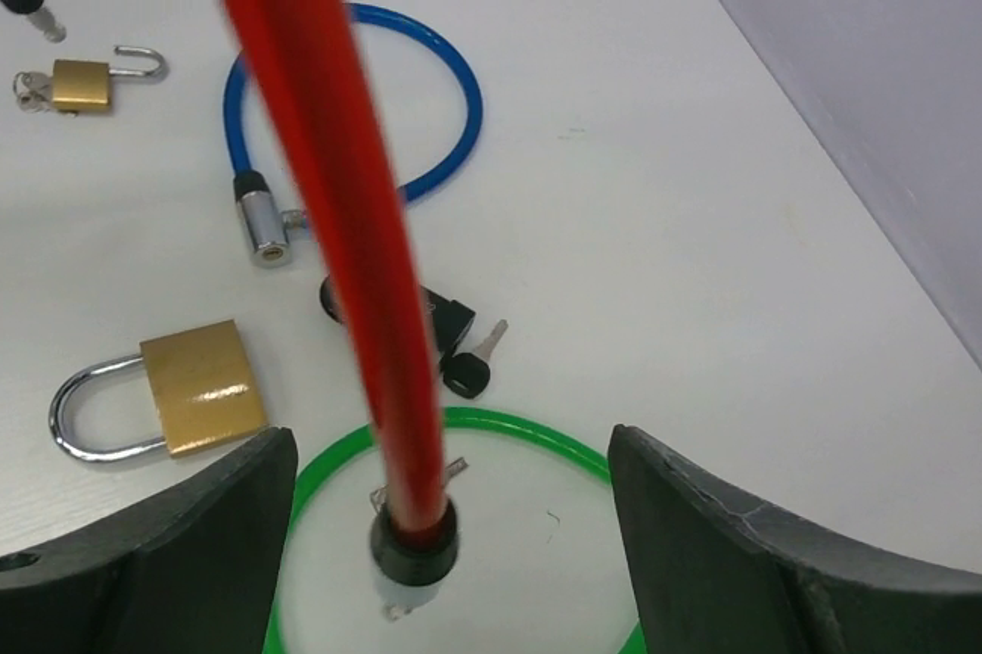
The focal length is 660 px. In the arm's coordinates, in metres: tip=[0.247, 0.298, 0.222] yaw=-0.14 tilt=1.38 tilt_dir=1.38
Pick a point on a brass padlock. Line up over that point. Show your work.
Brass padlock: at (206, 394)
Spot straight below the gripper: (352, 586)
Error right in the image ≈ -0.083 m
Error up in the image ≈ 0.089 m
Image right, in the arm's axes = (cos(yaw), sin(yaw)) = (cos(-0.14), sin(-0.14)) = (0.990, -0.140)
Image up, in the arm's axes = (-sin(yaw), cos(yaw)) = (0.140, 0.990)
Move = error right · image right + error up · image up = -0.083 · (0.990, -0.140) + 0.089 · (0.140, 0.990) = (-0.070, 0.100) m
New position = tip + move = (0.247, 0.298) + (-0.070, 0.100) = (0.177, 0.398) m
Length of the move = √((-0.070)² + 0.100²) = 0.122 m
Lined up before the move (within 0.02 m)? 0.122 ≥ 0.02, so no
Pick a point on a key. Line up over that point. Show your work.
Key: at (465, 371)
Spot straight below the gripper: (352, 586)
Error right in the image ≈ 0.058 m
Error up in the image ≈ 0.122 m
Image right, in the arm's axes = (cos(yaw), sin(yaw)) = (cos(-0.14), sin(-0.14)) = (0.990, -0.140)
Image up, in the arm's axes = (-sin(yaw), cos(yaw)) = (0.140, 0.990)
Move = error right · image right + error up · image up = 0.058 · (0.990, -0.140) + 0.122 · (0.140, 0.990) = (0.075, 0.113) m
New position = tip + move = (0.247, 0.298) + (0.075, 0.113) = (0.322, 0.411) m
Length of the move = √(0.075² + 0.113²) = 0.136 m
Lined up before the move (within 0.02 m)? 0.136 ≥ 0.02, so no
